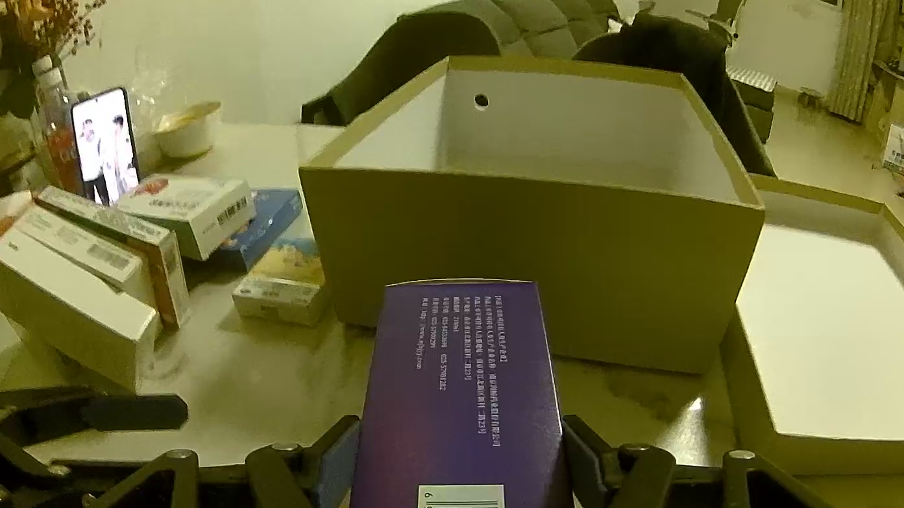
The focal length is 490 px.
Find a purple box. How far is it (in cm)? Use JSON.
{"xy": [462, 471], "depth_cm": 10.6}
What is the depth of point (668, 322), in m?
0.252
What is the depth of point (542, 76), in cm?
44.8
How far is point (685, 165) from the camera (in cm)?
39.9
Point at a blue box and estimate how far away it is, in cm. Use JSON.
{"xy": [278, 207], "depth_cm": 41.6}
